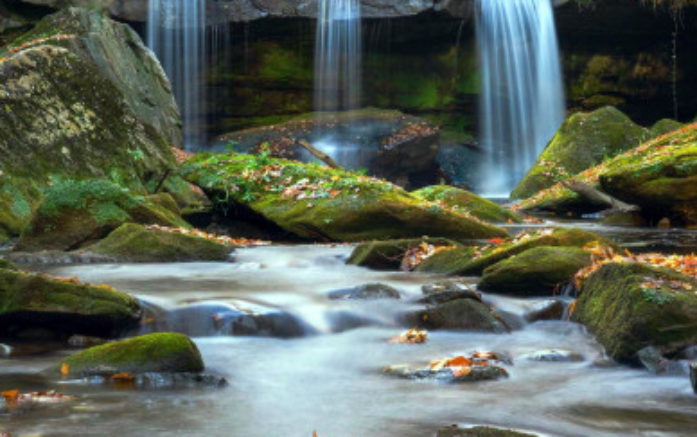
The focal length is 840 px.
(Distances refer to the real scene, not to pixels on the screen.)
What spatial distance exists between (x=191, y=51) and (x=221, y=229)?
7.93 m

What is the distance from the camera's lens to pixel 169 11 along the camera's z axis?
681 inches

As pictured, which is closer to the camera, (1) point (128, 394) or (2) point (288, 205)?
(1) point (128, 394)

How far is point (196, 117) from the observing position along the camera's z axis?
61.7ft

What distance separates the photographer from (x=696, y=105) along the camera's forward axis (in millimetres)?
19021

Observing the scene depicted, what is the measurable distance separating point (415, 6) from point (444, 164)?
3.59 metres

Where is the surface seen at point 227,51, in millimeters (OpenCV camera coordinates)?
(-2654, -3656, 18123)

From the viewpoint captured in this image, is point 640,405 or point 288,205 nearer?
point 640,405

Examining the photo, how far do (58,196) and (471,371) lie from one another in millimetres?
5329

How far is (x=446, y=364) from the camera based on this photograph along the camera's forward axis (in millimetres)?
4893

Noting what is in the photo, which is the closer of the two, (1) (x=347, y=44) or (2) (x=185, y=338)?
(2) (x=185, y=338)

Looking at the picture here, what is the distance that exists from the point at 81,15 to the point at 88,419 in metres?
10.0

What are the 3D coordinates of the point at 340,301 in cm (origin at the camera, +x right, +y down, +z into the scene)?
(-6, 64, 649)

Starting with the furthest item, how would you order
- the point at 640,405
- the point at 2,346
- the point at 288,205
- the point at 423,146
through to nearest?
the point at 423,146 > the point at 288,205 > the point at 2,346 > the point at 640,405

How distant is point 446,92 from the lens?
65.1ft

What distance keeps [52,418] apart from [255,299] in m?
2.61

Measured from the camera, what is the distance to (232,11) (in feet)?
56.8

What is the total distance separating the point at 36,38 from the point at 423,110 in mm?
10335

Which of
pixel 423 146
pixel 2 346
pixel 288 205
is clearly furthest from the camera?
pixel 423 146

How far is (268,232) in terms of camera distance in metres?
10.8

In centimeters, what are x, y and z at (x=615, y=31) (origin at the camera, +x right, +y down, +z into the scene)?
(576, -404, 1794)

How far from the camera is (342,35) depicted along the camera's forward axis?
1780 centimetres

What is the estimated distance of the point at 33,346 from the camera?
5.30 metres
